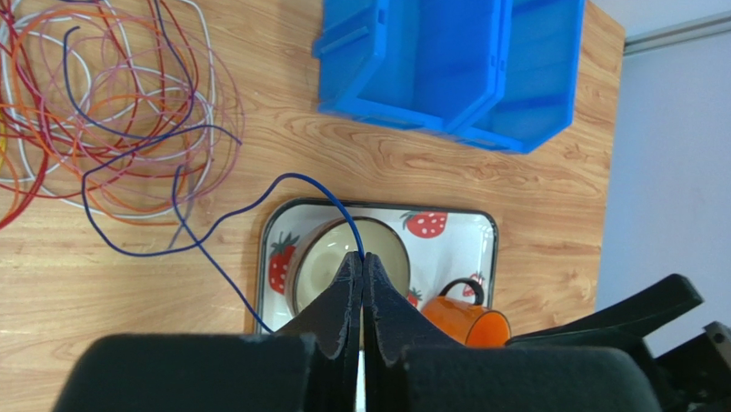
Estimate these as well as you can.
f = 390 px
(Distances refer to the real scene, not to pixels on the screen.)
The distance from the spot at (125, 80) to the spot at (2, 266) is 6.3 in.
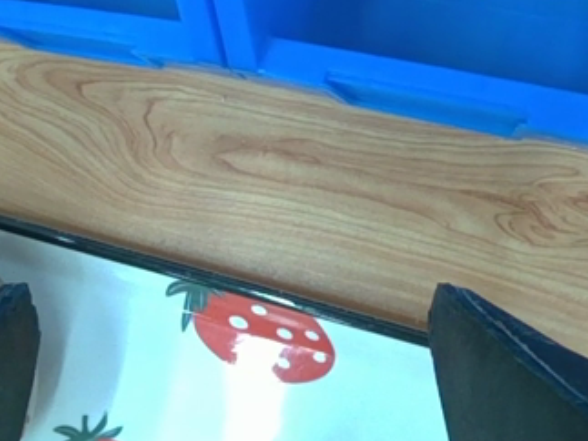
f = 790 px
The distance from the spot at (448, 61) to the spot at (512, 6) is 1.3 in.
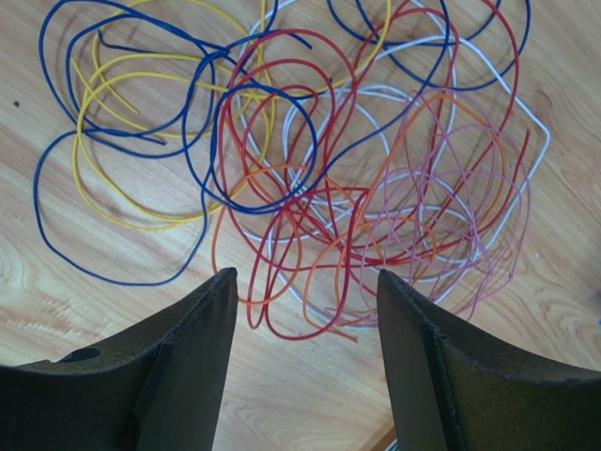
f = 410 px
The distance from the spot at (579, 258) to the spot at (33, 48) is 14.4 in.
